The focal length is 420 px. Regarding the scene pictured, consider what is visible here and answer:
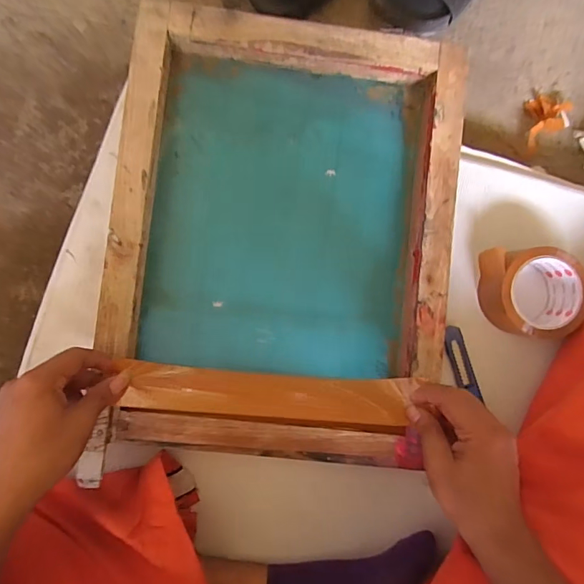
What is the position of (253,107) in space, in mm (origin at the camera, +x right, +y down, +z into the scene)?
(-47, -222, 489)

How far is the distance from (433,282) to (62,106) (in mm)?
509

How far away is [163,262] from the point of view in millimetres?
468

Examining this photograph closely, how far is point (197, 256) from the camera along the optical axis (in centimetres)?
47.4

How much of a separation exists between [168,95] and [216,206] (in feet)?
0.46

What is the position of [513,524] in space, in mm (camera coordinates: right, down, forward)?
(174, 184, 357)

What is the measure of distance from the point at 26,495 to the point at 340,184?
42.4 cm

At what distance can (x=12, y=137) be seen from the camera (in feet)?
1.65

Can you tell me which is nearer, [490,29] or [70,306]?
[70,306]

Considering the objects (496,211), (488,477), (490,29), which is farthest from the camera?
(490,29)

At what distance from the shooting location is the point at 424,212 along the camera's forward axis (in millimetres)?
477

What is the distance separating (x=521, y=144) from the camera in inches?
23.13

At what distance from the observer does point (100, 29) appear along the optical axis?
515mm

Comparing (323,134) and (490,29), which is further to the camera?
(490,29)

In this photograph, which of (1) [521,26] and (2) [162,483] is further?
(1) [521,26]

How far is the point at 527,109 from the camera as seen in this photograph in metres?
0.60

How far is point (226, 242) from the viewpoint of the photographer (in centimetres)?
47.9

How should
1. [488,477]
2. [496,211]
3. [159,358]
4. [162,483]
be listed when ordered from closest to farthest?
[488,477] → [162,483] → [159,358] → [496,211]

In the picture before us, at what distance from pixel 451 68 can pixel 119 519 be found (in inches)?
23.19

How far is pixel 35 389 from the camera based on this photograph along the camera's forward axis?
1.059ft

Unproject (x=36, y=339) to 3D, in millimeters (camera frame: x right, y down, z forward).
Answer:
(-291, 53, 459)

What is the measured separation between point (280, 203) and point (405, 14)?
326mm

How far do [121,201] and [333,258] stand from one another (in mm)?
245
